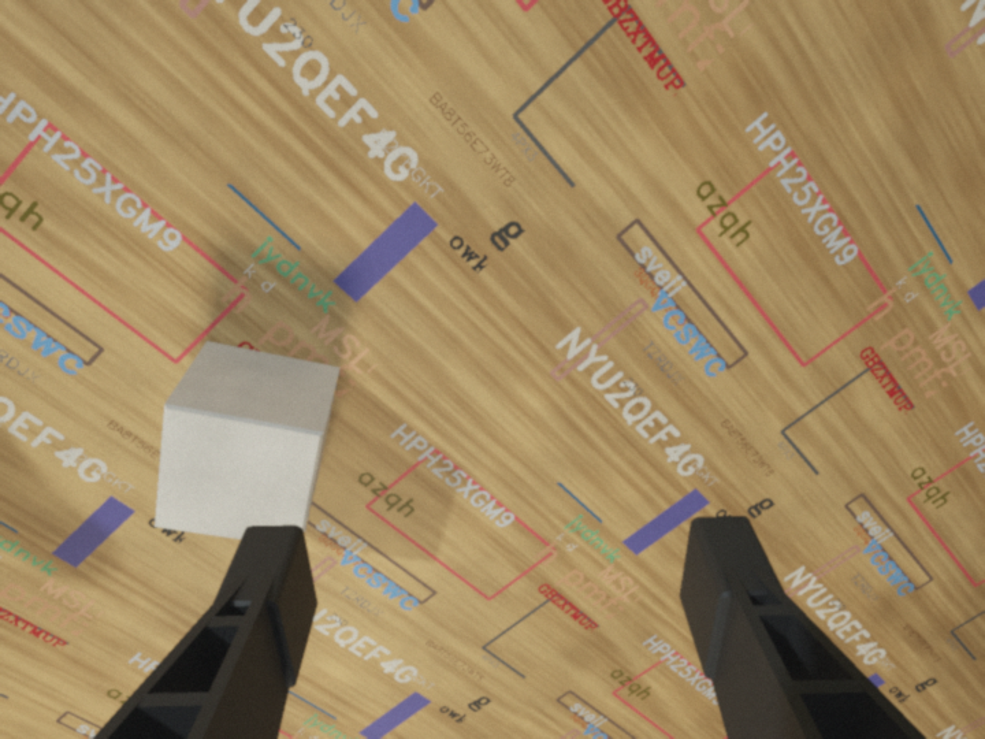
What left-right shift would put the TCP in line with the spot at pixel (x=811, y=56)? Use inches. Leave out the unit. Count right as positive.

+3.8

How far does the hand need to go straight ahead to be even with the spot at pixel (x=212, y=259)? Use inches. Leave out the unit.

4.9

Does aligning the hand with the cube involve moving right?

nope

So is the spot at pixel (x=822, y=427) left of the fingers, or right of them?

right

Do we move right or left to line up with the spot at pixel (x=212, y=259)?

left

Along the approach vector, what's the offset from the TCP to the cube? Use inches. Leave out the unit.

3.2

